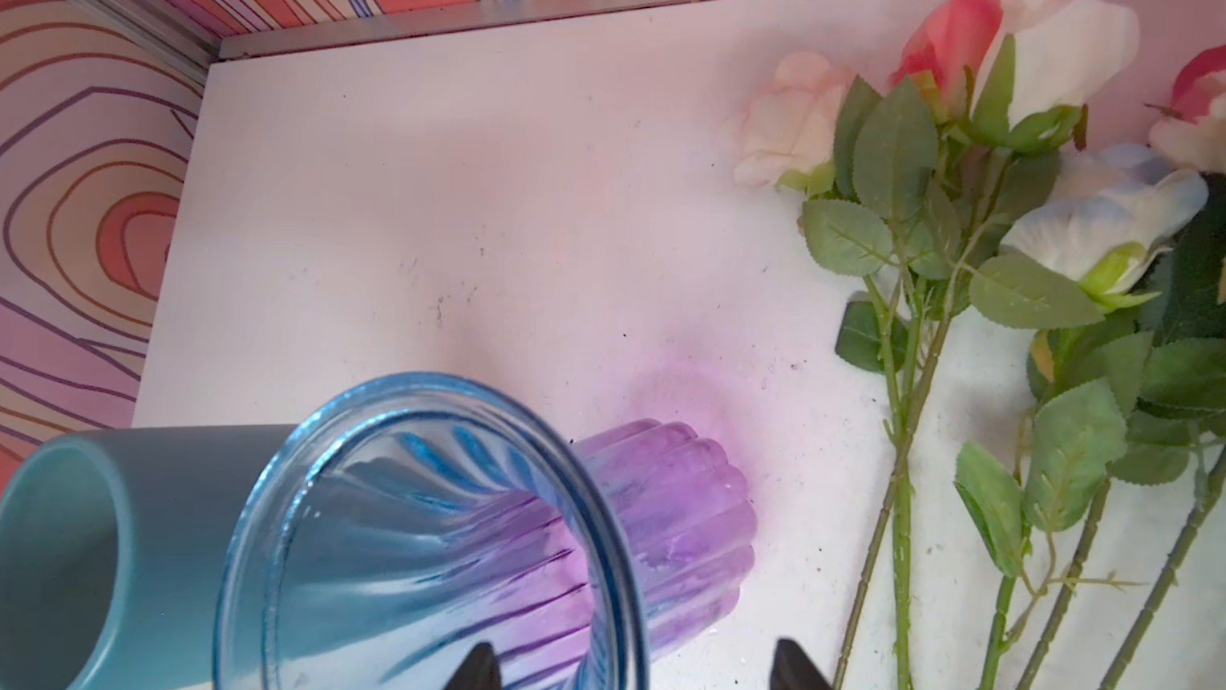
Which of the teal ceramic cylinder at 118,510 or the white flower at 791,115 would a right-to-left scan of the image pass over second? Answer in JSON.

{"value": "the teal ceramic cylinder"}

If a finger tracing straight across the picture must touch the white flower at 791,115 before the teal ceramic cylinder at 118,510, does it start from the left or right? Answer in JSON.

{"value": "right"}

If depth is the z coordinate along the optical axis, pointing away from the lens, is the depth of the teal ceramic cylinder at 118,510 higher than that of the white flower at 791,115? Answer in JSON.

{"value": "no"}

